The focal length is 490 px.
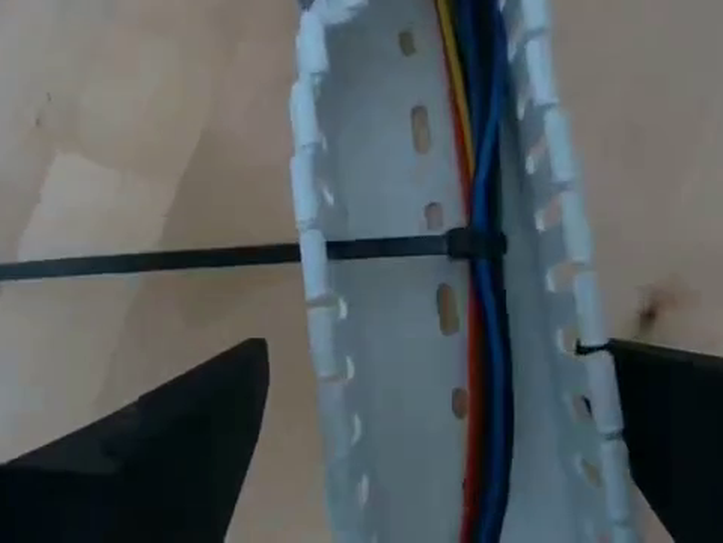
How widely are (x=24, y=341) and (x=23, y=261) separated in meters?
0.02

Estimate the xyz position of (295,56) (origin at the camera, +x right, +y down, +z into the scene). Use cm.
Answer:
(-1.8, -6.1, 13.9)

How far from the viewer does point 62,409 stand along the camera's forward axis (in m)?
0.14

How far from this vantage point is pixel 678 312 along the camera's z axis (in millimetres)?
116

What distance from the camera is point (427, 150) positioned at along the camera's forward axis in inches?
4.73

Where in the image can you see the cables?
(478, 227)

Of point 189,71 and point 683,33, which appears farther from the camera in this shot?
point 189,71

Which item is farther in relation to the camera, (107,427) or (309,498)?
(309,498)

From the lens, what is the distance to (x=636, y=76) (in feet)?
0.40

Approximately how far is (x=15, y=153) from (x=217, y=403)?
0.12 meters

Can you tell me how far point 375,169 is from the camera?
0.12m

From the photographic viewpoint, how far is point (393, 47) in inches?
4.71

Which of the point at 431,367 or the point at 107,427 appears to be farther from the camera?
the point at 431,367

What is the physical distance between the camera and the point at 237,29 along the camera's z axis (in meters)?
0.14

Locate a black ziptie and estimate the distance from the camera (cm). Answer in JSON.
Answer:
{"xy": [125, 263], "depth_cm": 14.1}

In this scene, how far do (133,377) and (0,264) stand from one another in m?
0.05

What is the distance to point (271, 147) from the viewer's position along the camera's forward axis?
13.7 cm

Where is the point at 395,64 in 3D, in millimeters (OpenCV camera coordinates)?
(8, -51, 120)

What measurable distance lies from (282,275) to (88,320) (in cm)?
5.8
